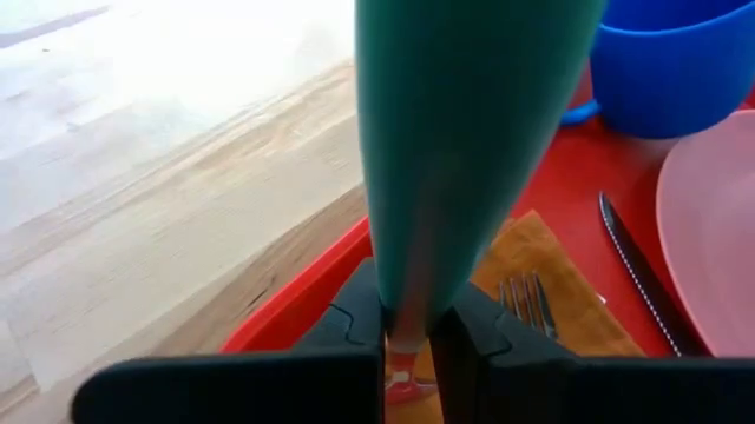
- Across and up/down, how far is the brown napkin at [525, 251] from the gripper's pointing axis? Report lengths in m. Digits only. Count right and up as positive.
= (0.064, -0.029)
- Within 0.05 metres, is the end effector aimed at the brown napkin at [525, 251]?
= No.
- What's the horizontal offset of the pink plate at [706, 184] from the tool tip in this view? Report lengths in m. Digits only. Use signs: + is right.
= 0.207
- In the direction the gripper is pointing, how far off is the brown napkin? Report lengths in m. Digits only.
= 0.081
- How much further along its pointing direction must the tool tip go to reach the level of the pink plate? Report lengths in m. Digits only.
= 0.149
